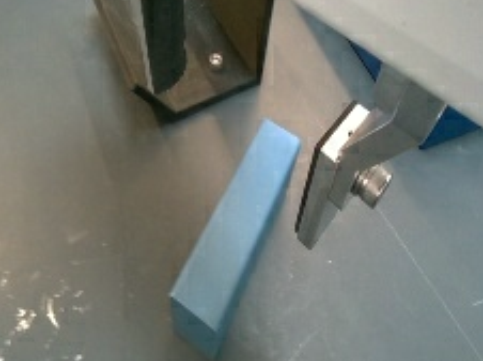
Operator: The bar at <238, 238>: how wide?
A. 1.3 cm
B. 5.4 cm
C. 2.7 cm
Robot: C.
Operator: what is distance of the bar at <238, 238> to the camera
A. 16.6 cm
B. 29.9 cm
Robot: A.
